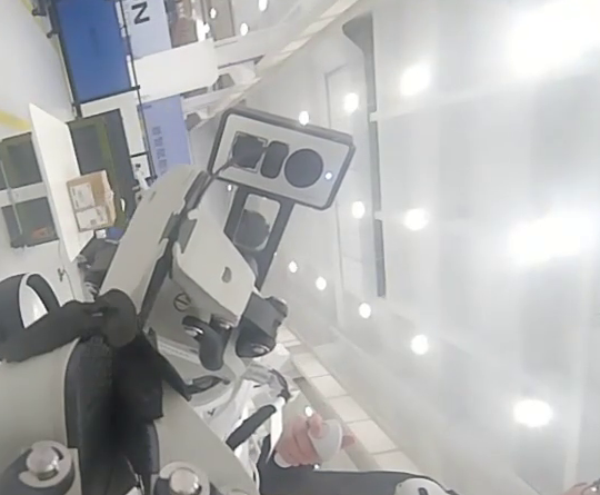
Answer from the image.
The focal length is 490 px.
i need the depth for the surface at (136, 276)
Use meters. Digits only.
0.15
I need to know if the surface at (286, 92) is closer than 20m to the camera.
Yes.
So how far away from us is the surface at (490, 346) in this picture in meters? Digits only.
5.29
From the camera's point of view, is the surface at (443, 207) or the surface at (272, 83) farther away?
surface at (272, 83)
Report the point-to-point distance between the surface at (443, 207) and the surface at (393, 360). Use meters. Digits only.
1.75
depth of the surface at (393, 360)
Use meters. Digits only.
6.24
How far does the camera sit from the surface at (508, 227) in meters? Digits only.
5.18
